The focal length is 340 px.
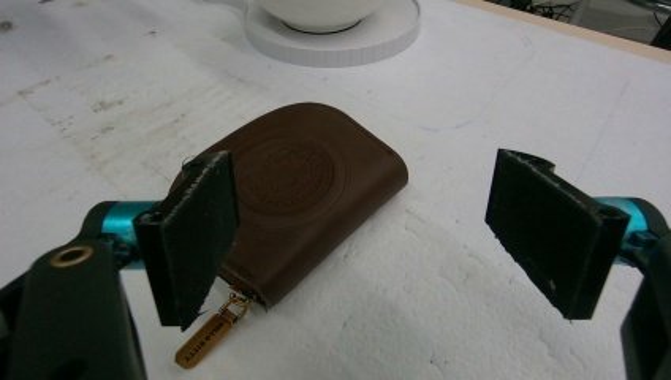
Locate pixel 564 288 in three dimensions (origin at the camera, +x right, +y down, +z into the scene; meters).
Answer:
(0.054, 0.023, 0.080)

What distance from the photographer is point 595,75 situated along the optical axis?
0.889ft

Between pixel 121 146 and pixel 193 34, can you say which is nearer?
pixel 121 146

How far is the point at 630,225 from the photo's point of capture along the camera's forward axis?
7.9 centimetres

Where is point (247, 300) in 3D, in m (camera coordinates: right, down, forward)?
(-0.036, 0.045, 0.142)

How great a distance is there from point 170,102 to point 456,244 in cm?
21.7

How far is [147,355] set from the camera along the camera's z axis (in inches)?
5.40

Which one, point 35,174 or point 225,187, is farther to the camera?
point 35,174

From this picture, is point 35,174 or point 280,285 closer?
point 280,285

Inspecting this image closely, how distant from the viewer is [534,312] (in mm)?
150

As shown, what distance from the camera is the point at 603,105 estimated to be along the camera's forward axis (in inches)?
9.68

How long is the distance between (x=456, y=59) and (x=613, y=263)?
24.8cm

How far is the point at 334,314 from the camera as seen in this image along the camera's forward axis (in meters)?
0.150

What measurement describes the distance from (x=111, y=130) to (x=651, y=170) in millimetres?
342

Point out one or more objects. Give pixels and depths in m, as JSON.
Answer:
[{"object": "brown pouch", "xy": [296, 193], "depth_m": 0.160}]

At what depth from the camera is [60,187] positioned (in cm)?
19.7

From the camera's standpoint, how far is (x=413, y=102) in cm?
24.9

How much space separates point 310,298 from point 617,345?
5.09 inches
